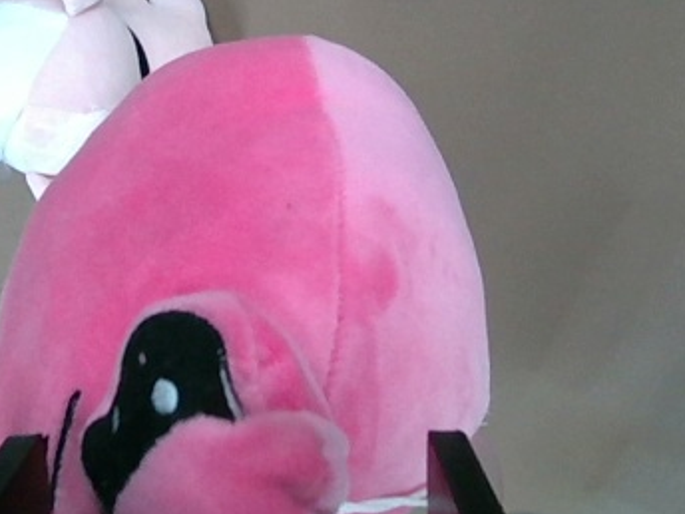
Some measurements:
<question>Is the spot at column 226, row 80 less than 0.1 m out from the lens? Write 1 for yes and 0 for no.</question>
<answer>0</answer>
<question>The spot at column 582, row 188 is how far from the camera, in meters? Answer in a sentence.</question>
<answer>In this image, the depth of the spot at column 582, row 188 is roughly 0.598 m.</answer>
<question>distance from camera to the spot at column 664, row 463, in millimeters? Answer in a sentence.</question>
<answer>From the lens, the spot at column 664, row 463 is about 722 mm away.</answer>
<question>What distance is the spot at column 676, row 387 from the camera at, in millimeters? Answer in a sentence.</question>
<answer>The distance between the lens and the spot at column 676, row 387 is 684 mm.</answer>
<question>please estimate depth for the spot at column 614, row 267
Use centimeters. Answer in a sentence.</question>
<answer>The distance between the lens and the spot at column 614, row 267 is 63.0 cm.</answer>
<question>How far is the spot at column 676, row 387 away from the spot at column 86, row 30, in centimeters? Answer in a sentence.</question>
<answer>A straight line from the spot at column 676, row 387 to the spot at column 86, row 30 would be 55.7 cm long.</answer>
